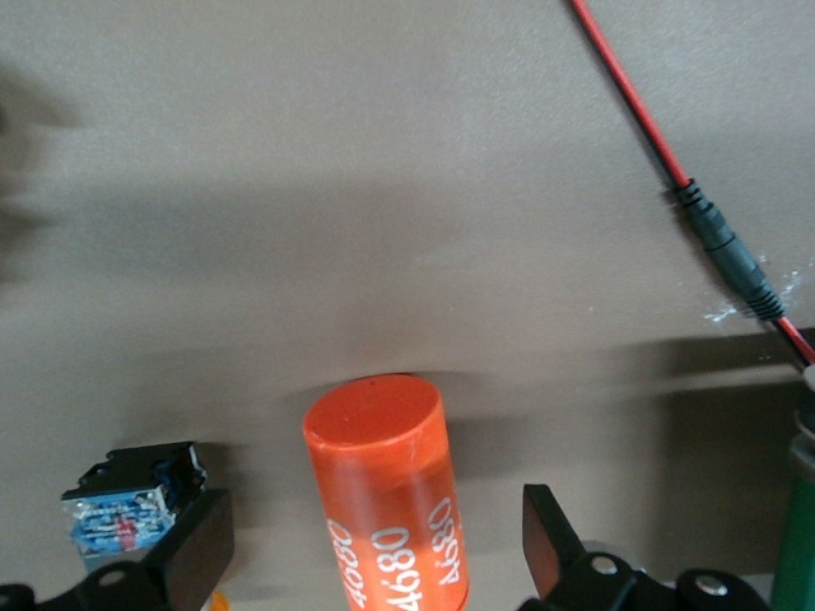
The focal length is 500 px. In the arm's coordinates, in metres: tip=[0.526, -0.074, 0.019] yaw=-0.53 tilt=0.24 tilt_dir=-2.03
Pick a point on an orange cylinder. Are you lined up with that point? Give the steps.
Orange cylinder: at (382, 498)
Going straight down, the gripper lands at: (380, 497)
Offset right in the image: about 0.001 m
Offset up in the image: about 0.011 m
Image right, in the arm's axes = (cos(yaw), sin(yaw)) = (cos(-0.53), sin(-0.53)) = (0.863, -0.506)
Image up, in the arm's axes = (-sin(yaw), cos(yaw)) = (0.506, 0.863)
Move = offset right * image right + offset up * image up = 0.001 * (0.863, -0.506) + 0.011 * (0.506, 0.863) = (0.006, 0.009) m
Goal = tip + move = (0.526, -0.074) + (0.006, 0.009) = (0.532, -0.065) m
Length of the move = sqrt(0.006^2 + 0.009^2) = 0.011 m
Lined up (within 0.02 m)? 0.011 < 0.02, so yes
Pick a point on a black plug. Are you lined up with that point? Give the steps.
Black plug: at (726, 248)
Going straight down, the gripper lands at: (380, 497)
Offset right in the image: about 0.118 m
Offset up in the image: about 0.075 m
Image right, in the arm's axes = (cos(yaw), sin(yaw)) = (cos(-0.53), sin(-0.53)) = (0.863, -0.506)
Image up, in the arm's axes = (-sin(yaw), cos(yaw)) = (0.506, 0.863)
Move = offset right * image right + offset up * image up = 0.118 * (0.863, -0.506) + 0.075 * (0.506, 0.863) = (0.140, 0.005) m
Goal = tip + move = (0.526, -0.074) + (0.140, 0.005) = (0.666, -0.069) m
Length of the move = sqrt(0.140^2 + 0.005^2) = 0.140 m
Lined up (within 0.02 m)? 0.140 >= 0.02, so no
